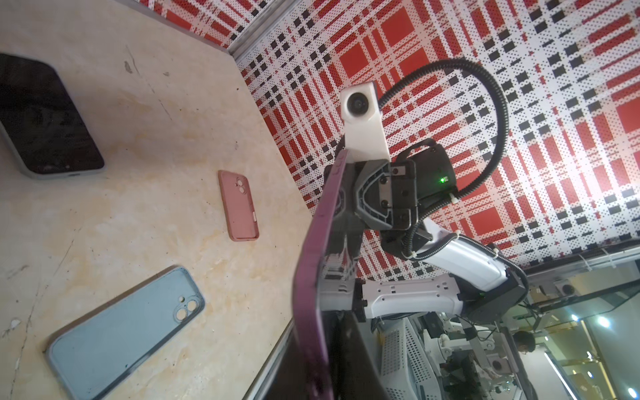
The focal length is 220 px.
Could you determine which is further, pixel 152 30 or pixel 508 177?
pixel 508 177

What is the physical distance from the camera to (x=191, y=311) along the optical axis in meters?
0.34

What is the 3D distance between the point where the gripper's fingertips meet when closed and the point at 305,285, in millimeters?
41

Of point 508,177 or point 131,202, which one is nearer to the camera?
point 131,202

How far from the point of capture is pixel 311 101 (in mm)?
756

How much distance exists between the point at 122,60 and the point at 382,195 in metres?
0.51

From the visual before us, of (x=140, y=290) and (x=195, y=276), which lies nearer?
(x=140, y=290)

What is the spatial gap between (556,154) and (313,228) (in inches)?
31.38

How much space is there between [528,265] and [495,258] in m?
0.39

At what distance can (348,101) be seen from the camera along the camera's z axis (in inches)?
9.00

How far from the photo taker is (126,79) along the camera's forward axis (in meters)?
0.39

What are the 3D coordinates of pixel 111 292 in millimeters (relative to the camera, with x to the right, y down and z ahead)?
(-256, 106, 270)

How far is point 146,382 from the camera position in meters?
0.27

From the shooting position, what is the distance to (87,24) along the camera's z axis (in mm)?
371

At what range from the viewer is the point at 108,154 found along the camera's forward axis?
0.32 m

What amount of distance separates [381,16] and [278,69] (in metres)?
0.35

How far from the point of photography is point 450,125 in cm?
64.6

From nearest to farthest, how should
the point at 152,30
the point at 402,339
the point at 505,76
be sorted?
the point at 152,30
the point at 505,76
the point at 402,339

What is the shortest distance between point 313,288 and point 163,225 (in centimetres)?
38.0

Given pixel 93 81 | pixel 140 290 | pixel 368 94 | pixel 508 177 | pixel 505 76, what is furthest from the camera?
pixel 508 177

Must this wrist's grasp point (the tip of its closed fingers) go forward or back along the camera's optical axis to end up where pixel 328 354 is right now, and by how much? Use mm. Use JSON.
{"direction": "back", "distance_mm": 29}

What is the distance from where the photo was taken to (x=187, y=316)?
12.94 inches

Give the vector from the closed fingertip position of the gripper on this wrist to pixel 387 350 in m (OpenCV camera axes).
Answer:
(0.215, 0.439, 0.680)

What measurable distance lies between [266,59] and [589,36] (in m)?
0.85

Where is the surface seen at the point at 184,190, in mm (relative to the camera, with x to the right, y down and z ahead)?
(-252, -12, 403)

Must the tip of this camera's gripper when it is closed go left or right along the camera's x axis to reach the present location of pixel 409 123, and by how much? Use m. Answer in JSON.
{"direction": "right", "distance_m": 0.256}

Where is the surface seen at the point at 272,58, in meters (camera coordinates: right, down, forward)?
(-0.178, -0.444, 0.764)
